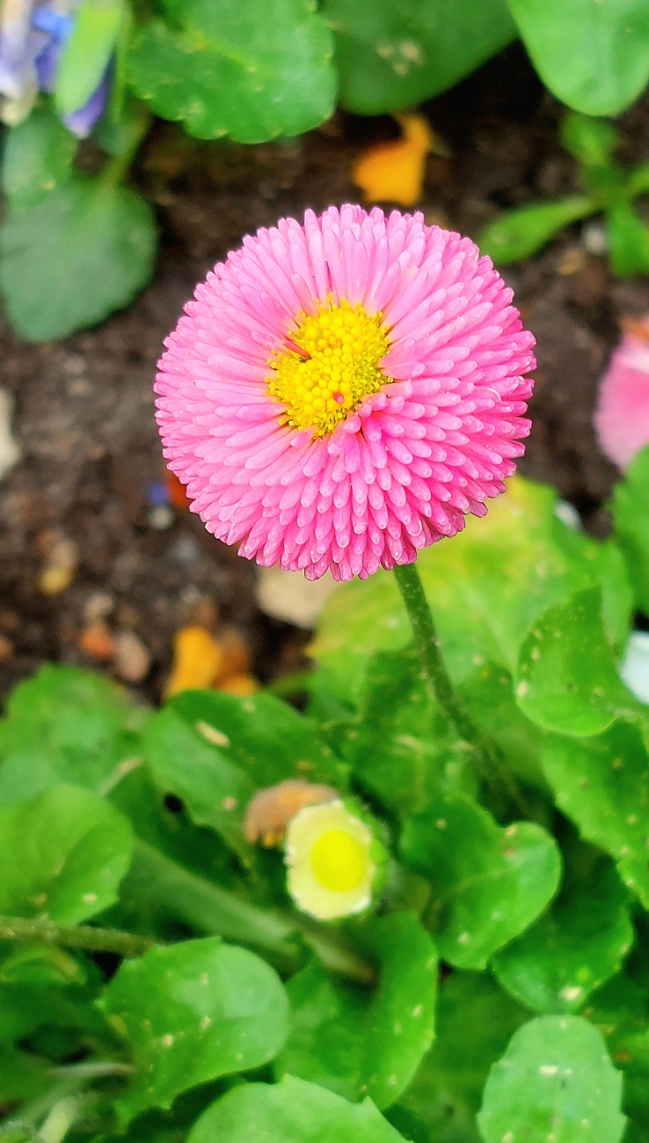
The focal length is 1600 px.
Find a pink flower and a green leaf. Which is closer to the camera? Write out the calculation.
Pink flower: pixel (344, 391), depth ~ 15.6 cm
Green leaf: pixel (476, 591), depth ~ 24.0 cm
Depths: 15.6 < 24.0
Closer: pink flower
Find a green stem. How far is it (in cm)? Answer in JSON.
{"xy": [445, 682], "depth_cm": 18.3}
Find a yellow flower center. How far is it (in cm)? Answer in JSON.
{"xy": [329, 366], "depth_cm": 15.6}
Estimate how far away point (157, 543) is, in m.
0.293
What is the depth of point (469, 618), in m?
0.239
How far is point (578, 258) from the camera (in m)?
0.288
